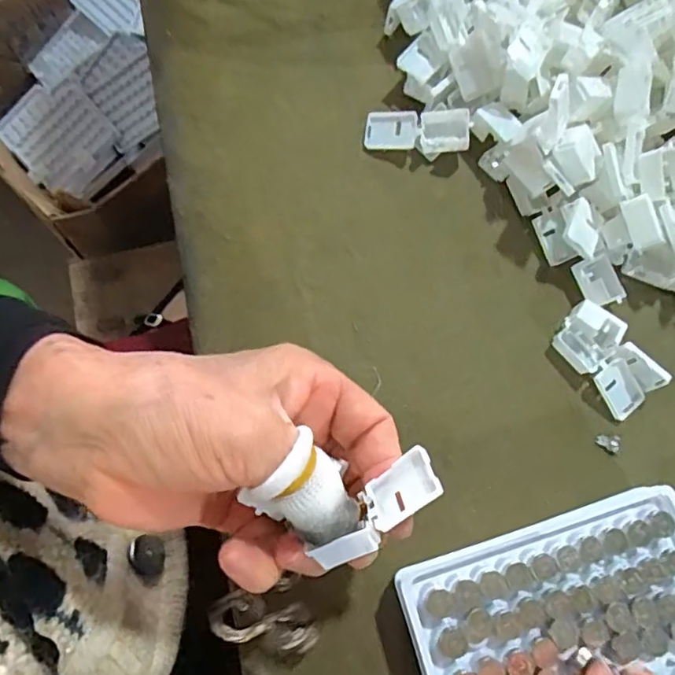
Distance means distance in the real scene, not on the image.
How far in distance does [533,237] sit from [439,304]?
0.219 ft

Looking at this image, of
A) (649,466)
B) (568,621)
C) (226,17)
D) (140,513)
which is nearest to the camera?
(140,513)

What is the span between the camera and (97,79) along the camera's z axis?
2.552 ft

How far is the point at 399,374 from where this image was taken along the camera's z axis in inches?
11.19

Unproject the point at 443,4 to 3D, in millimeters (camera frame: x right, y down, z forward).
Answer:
(56, -177, 304)

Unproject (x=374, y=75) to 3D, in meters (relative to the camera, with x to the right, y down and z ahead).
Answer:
(0.021, -0.149, 0.325)

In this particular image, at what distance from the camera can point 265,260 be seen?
29.8cm

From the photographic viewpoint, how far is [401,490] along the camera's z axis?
20.0cm

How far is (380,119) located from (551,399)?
174 mm

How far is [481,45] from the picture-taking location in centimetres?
29.5

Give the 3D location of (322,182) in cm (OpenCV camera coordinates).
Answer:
(-0.8, -8.4, 30.9)

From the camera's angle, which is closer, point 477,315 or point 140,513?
point 140,513

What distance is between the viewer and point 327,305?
29.4cm

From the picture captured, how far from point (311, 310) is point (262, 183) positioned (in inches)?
2.92

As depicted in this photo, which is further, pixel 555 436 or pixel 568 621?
pixel 555 436

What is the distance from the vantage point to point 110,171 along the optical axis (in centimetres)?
74.4

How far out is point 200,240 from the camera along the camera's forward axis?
0.296 meters

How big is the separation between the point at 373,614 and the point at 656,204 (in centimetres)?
24.0

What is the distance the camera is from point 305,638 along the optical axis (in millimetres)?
234

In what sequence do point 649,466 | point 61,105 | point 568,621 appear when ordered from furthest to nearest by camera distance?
point 61,105, point 649,466, point 568,621

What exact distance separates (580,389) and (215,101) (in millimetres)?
250

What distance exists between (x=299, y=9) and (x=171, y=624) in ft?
1.134

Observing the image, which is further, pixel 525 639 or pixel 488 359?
pixel 488 359
